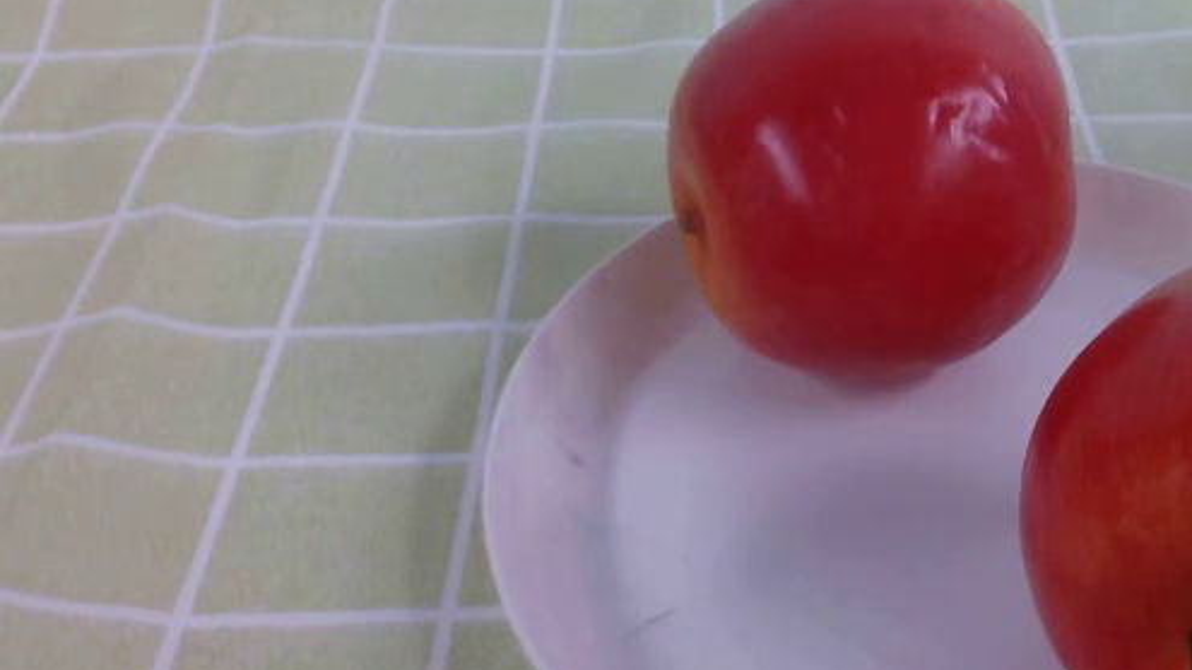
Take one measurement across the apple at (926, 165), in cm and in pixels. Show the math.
Actual size ≈ 7.3 cm
Opposite edges: (671, 189), (1069, 152)
Size in pixels = sqrt((1069 - 671)^2 + (189 - 152)^2) = 400 px
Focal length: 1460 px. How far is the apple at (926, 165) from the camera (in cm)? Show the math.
Distance from the camera = focal length * actual size / size in pixels = 1460 * 7.3 / 400 = 26.6 cm
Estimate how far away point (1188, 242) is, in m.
0.324
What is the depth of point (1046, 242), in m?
0.267
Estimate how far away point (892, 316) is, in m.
0.261
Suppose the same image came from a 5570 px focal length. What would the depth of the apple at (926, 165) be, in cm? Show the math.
Distance from the camera = focal length * actual size / size in pixels = 5570 * 7.3 / 400 = 101.7 cm
